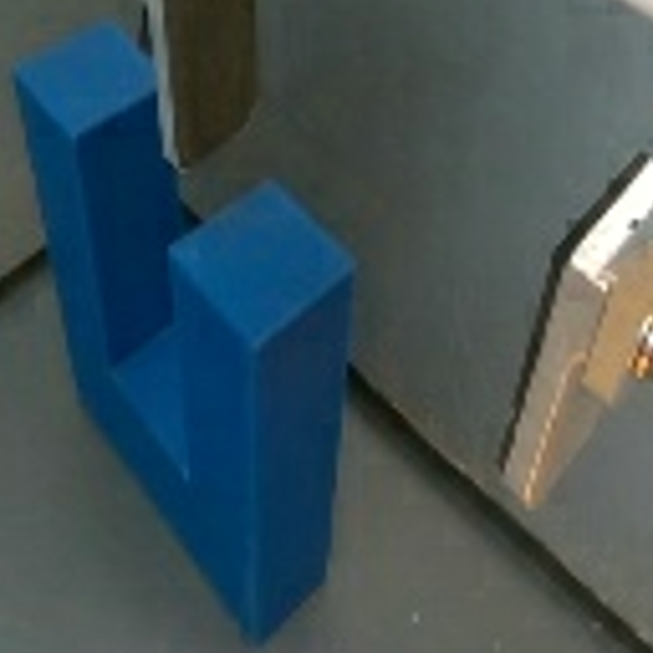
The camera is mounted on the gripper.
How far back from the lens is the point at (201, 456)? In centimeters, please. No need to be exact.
Around 21 centimeters.
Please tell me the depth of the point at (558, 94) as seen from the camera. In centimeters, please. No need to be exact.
Around 27 centimeters.
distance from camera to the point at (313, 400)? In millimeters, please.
Around 193 millimeters.
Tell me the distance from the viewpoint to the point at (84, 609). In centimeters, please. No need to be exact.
Around 24 centimeters.
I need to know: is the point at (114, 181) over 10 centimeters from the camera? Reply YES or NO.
YES.
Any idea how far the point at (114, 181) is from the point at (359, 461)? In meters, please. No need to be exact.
Around 0.11 meters.
